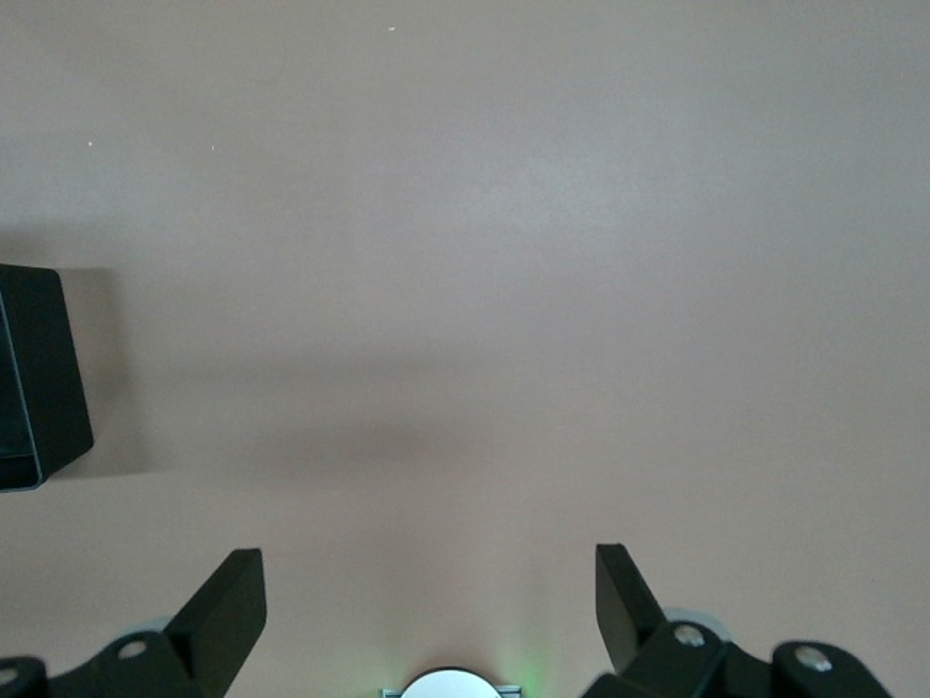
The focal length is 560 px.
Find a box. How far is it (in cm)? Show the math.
Location: (37, 378)
Endpoints: (46, 269), (46, 480)
Size in the image = 480 - 269 = 211 px
Actual size ≈ 23.7 cm
Depth = focal length * actual size / size in the image = 560 * 23.7 / 211 = 62.9 cm
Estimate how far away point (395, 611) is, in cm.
73.5
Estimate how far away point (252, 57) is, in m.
0.63
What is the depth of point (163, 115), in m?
0.64
